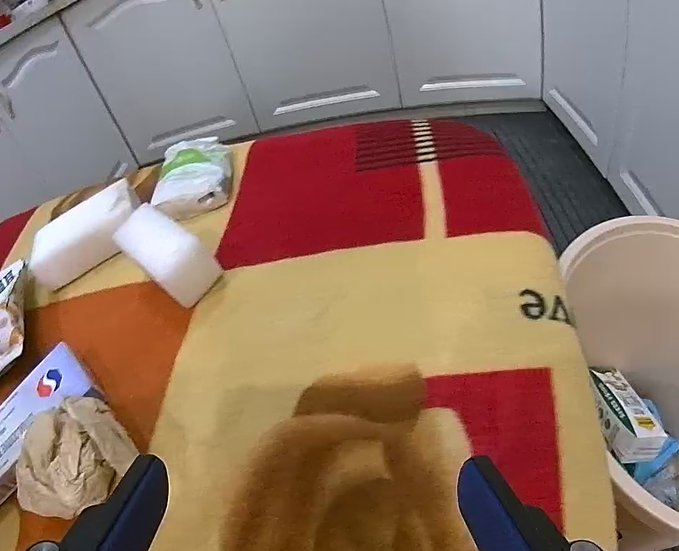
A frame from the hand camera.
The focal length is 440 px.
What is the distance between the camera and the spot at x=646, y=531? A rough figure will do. approximately 0.19 metres
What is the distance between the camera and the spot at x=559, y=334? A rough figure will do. approximately 0.18 metres
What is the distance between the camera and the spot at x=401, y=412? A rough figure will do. approximately 0.17 metres
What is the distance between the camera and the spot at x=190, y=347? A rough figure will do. approximately 0.22 metres
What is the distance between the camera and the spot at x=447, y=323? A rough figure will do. approximately 0.20 metres
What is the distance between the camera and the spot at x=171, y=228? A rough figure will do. approximately 0.22 metres
